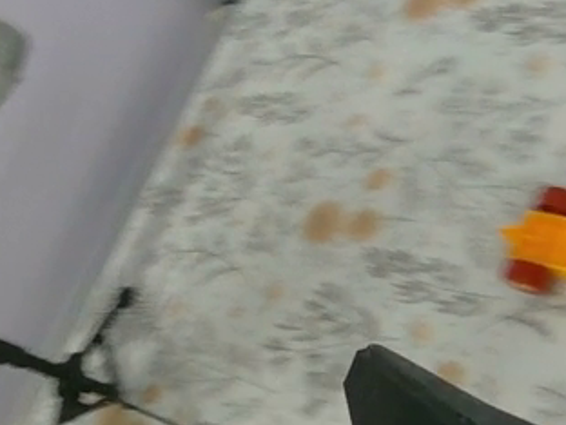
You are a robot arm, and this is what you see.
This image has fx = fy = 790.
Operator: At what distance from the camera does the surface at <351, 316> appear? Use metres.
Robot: 0.584 m, roughly.
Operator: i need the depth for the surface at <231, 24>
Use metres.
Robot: The depth is 0.856 m.
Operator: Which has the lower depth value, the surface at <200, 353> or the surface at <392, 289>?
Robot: The surface at <392, 289>.
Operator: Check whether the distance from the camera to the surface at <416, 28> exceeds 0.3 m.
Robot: Yes.
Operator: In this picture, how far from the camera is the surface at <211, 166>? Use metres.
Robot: Around 0.767 m.
